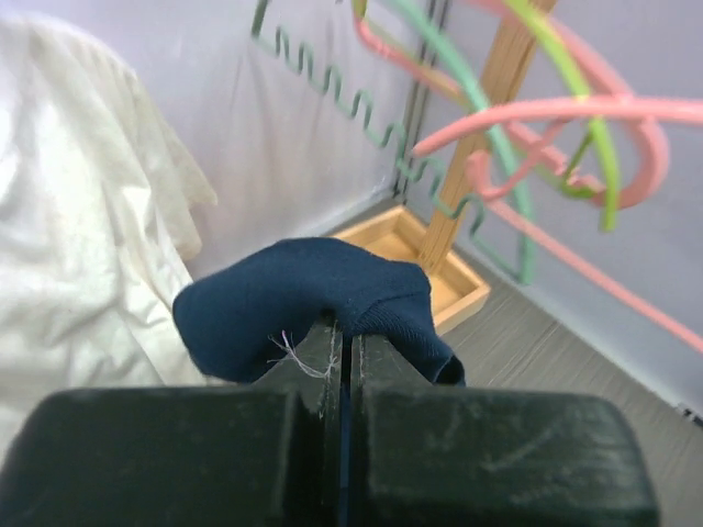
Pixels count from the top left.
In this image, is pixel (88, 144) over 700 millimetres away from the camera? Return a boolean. false
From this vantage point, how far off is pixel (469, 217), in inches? around 33.8 inches
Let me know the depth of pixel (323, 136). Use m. around 0.706 metres
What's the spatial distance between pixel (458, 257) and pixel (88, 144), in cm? around 65.1 centimetres
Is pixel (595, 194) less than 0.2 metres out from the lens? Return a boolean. false
